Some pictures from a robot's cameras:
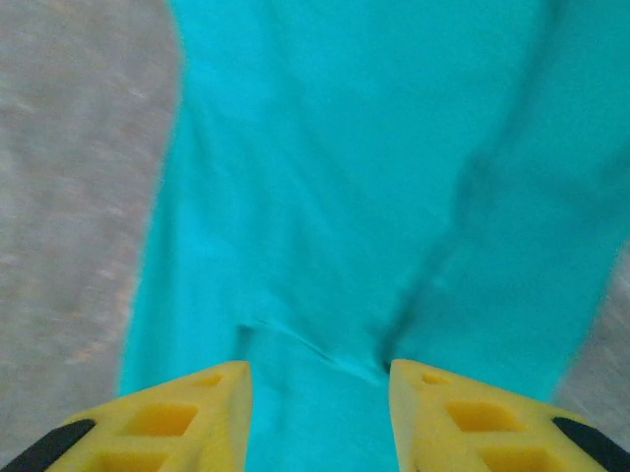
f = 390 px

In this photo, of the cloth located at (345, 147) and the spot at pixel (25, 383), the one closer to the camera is the cloth located at (345, 147).
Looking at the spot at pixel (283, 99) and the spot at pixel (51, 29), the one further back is the spot at pixel (51, 29).
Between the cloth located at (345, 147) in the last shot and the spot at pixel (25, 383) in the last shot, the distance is 39 centimeters.
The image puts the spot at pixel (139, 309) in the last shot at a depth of 25 centimeters.
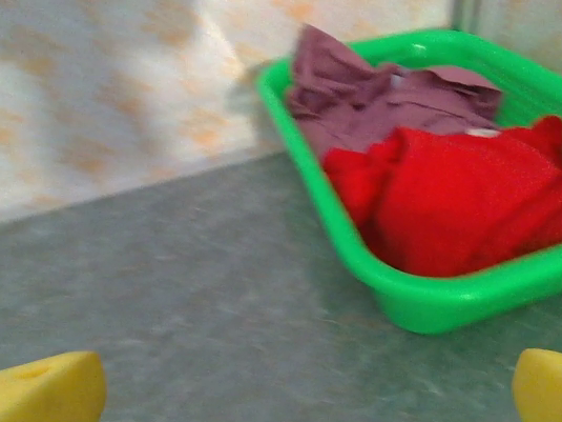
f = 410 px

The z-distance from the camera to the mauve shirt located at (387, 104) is 48 centimeters.
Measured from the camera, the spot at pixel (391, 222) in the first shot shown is 16 centimeters away.
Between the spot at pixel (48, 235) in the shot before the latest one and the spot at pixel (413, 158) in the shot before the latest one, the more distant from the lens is the spot at pixel (48, 235) in the shot before the latest one.
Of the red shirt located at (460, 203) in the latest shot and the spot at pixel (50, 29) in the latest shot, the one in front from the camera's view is the red shirt located at (460, 203) in the latest shot.
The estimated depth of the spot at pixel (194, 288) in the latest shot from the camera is 37 centimeters.
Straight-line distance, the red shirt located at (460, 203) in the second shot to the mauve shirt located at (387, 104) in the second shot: 25 centimeters.
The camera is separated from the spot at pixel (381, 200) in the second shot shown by 29 centimeters.
